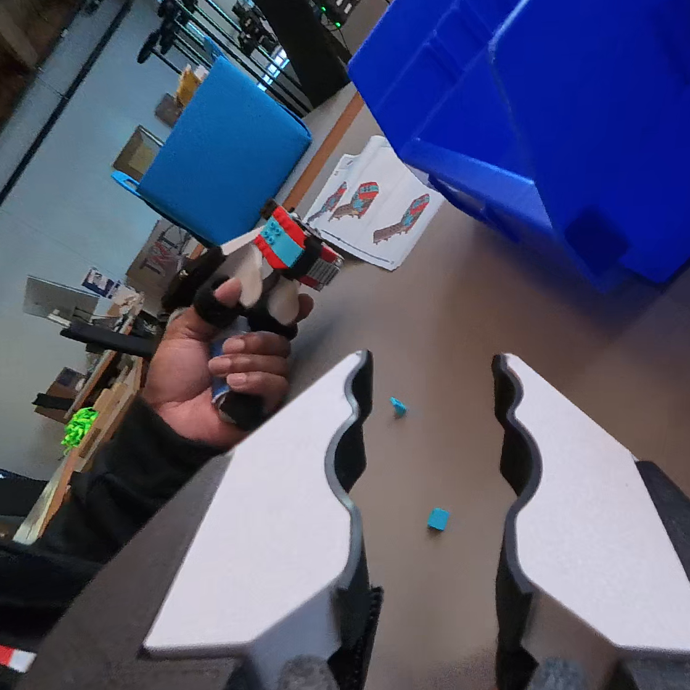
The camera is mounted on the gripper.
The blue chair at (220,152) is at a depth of 138.6 cm.
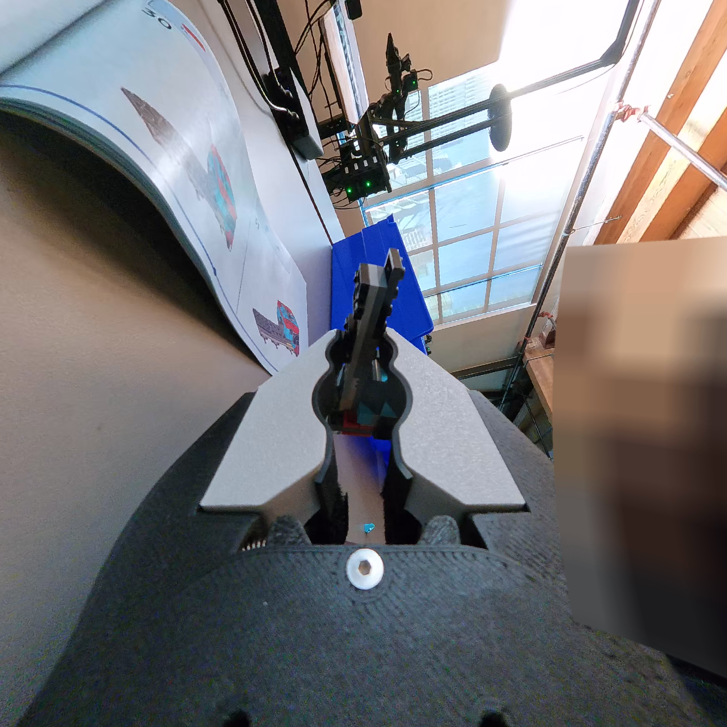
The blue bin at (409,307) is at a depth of 30.1 cm.
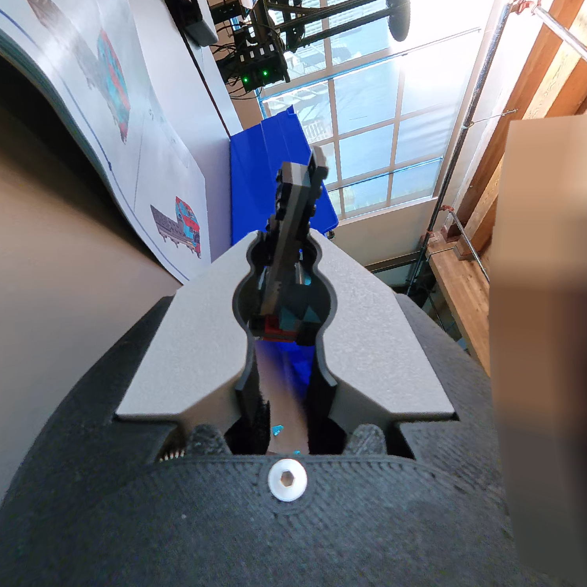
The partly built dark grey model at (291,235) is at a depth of 12.2 cm.
